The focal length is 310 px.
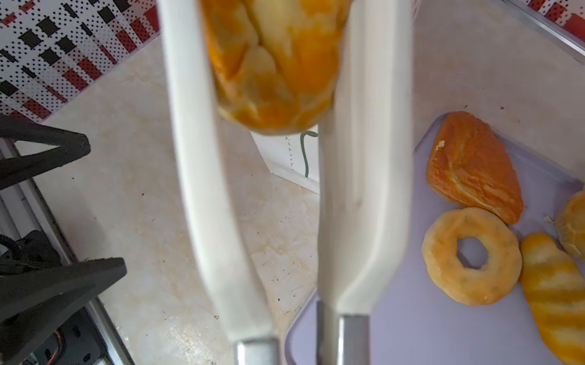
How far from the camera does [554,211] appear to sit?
1.194 feet

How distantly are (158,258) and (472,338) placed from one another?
39.4cm

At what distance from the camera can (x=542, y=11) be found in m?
0.495

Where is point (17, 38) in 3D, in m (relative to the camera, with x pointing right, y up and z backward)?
(-0.404, 0.196, -0.476)

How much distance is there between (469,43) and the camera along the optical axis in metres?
0.467

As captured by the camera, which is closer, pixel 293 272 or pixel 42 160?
pixel 42 160

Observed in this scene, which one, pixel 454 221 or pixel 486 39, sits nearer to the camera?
pixel 454 221

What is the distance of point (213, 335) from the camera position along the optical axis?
366mm

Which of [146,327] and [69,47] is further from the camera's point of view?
[69,47]

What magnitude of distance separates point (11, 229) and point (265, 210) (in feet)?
1.216

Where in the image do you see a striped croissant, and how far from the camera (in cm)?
(559, 299), 30.2 cm

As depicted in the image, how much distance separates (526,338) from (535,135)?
244 millimetres

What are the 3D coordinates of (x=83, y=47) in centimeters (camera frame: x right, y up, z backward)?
(-35.2, 21.2, -54.3)

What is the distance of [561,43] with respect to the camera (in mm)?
454

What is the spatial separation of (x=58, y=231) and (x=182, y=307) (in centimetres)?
22.1

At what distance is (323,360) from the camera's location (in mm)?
60

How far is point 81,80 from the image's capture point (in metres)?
0.574

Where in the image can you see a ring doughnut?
(472, 255)

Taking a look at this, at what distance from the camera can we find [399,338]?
337 millimetres
